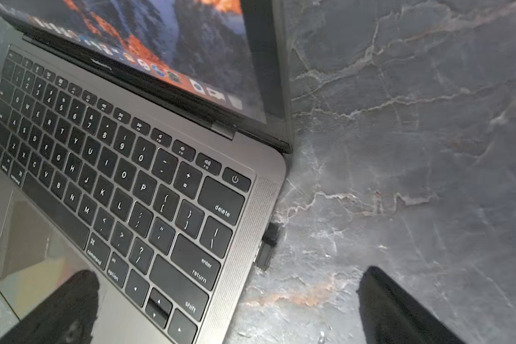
### How far left or right should I steer the arm to line up with the laptop seen at (128, 171)?
A) right by 6.9 centimeters B) left by 6.9 centimeters
B

